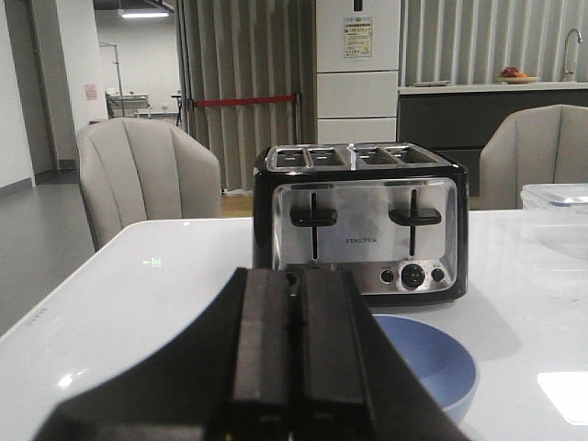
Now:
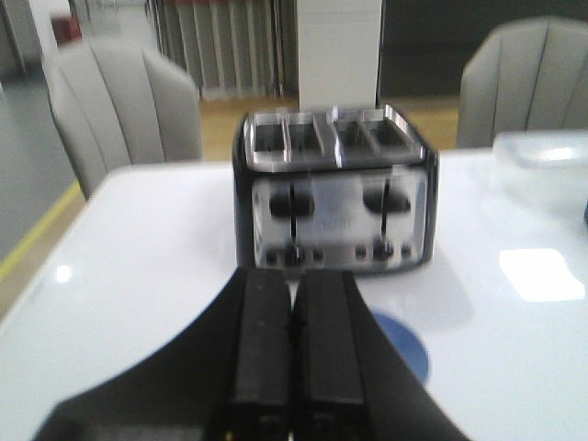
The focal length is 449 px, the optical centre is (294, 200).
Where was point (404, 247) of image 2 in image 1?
[436, 270]
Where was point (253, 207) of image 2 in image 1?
[273, 218]
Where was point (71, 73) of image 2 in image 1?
[102, 148]
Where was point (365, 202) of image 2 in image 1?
[391, 215]
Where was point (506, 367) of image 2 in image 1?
[567, 393]
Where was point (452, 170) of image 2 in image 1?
[481, 223]
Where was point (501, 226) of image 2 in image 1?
[540, 267]
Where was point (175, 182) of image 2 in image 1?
[192, 230]
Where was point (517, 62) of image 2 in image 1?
[535, 145]
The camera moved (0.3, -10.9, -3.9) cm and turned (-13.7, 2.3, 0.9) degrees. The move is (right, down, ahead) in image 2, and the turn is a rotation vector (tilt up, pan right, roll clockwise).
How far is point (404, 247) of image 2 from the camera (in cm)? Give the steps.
Same point in image 1: (436, 270)
Lens distortion: small
Corrected for the turn = (436, 270) rotated by (13.7, -2.3, -0.9) degrees = (416, 160)
Parallax in y = 160 - 247 = -87 px
Pixels from centre = 160 - 200 = -40 px
Depth = (focal length · move down - pixels from centre · move ahead) / parallax = (449 · (-10.9) - (-40) · (-3.9)) / (-87) = (-4894.1 - 156) / (-87) = -5050.1 / (-87) = 58.0 cm
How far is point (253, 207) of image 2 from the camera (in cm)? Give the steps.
Same point in image 1: (273, 218)
Lens distortion: small
Corrected for the turn = (273, 218) rotated by (13.7, -2.3, -0.9) degrees = (254, 110)
Parallax in y = 110 - 207 = -97 px
Pixels from centre = 110 - 200 = -90 px
Depth = (focal length · move down - pixels from centre · move ahead) / parallax = (449 · (-10.9) - (-90) · (-3.9)) / (-97) = (-4894.1 - 351) / (-97) = -5245.1 / (-97) = 54.1 cm
